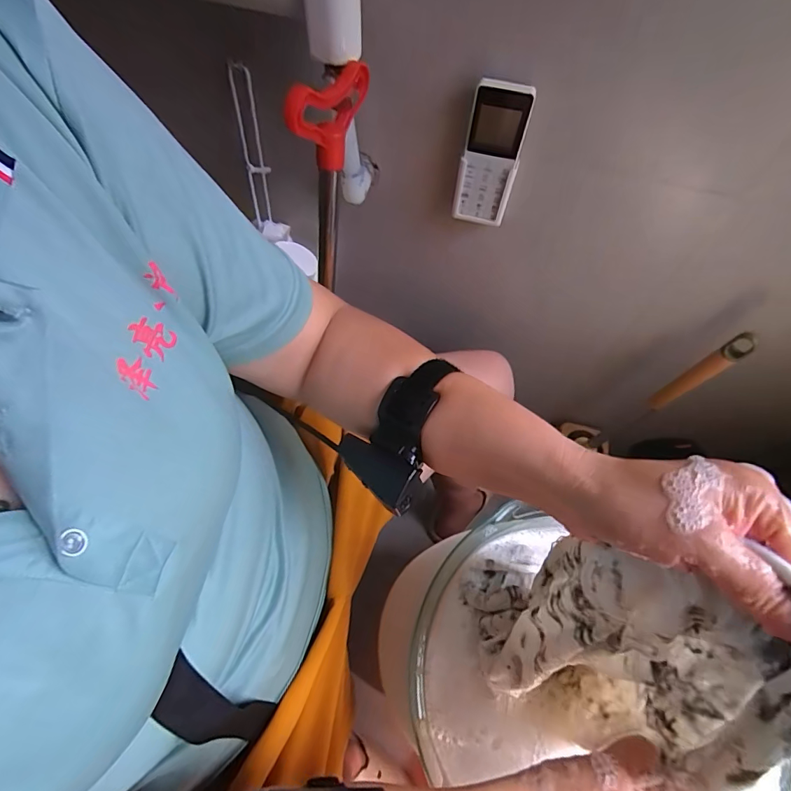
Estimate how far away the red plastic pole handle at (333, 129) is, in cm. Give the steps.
Opposite edges: (357, 61), (321, 170)
Real span: about 9.7 cm
Apparent span = sqrt((357 - 321)^2 + (170 - 61)^2) = 115 px
Focal length: about 430 px
Distance from the camera = focal length * real span / apparent span = 430 * 9.7 / 115 = 36.3 cm
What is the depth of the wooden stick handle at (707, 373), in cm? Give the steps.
Opposite edges: (648, 408), (755, 337)
Real span: about 17.6 cm
Apparent span = sqrt((755 - 648)^2 + (408 - 337)^2) = 128 px
Distance from the camera = focal length * real span / apparent span = 430 * 17.6 / 128 = 59.1 cm
